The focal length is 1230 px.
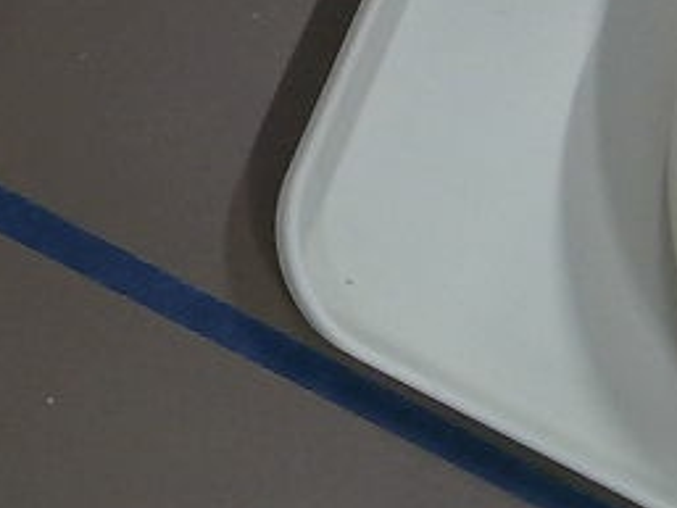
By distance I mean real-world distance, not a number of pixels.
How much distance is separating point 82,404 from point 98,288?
1.06 inches

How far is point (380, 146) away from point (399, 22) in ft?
0.11

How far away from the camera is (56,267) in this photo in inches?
10.98

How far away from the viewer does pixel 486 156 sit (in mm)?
337

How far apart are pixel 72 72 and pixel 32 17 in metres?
0.02

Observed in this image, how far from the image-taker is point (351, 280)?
1.037ft

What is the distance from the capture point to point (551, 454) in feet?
1.11

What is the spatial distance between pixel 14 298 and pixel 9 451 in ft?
0.11

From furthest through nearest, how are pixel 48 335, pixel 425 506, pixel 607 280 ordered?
pixel 607 280 → pixel 425 506 → pixel 48 335

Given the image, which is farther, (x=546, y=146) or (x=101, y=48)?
(x=546, y=146)

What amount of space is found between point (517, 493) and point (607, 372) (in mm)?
43

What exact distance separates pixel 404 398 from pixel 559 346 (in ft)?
0.17

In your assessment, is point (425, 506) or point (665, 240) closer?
point (425, 506)

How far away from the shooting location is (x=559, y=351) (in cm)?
34.8

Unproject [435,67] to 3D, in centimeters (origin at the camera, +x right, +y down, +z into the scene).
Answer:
(2.6, -5.0, 33.0)

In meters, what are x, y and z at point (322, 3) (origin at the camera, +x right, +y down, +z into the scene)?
(-0.004, -0.064, 0.314)

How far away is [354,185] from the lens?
31.7 cm

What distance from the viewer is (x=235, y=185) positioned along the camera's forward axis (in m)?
0.30

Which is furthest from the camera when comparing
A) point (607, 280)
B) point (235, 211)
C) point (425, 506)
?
point (607, 280)

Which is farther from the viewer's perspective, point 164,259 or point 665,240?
point 665,240

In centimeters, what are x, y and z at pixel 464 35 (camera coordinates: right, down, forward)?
(3.4, -5.9, 33.4)

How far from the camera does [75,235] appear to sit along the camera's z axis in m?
0.28

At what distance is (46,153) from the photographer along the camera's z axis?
277mm
